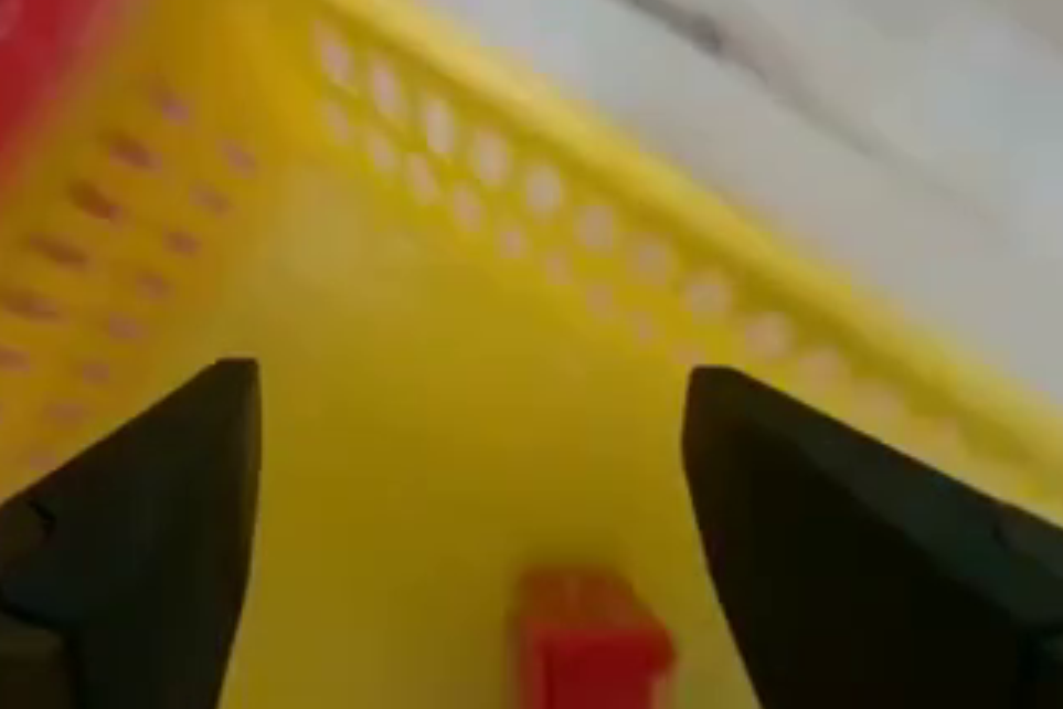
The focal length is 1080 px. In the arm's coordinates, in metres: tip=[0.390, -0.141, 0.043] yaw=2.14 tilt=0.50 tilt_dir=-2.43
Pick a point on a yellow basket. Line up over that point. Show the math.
Yellow basket: at (306, 316)
Where the gripper would land: (473, 394)
Error right in the image ~ -0.025 m
Error up in the image ~ 0.011 m
Image right, in the arm's axes = (cos(yaw), sin(yaw)) = (cos(2.14), sin(2.14)) = (-0.539, 0.842)
Image up, in the arm's axes = (-sin(yaw), cos(yaw)) = (-0.842, -0.539)
Move = error right * image right + error up * image up = -0.025 * (-0.539, 0.842) + 0.011 * (-0.842, -0.539) = (0.004, -0.027) m
Goal = tip + move = (0.390, -0.141) + (0.004, -0.027) = (0.394, -0.168) m
Length of the move = sqrt(0.004**2 + (-0.027)**2) = 0.027 m
Lined up before moving (within 0.02 m)? 0.027 >= 0.02, so no
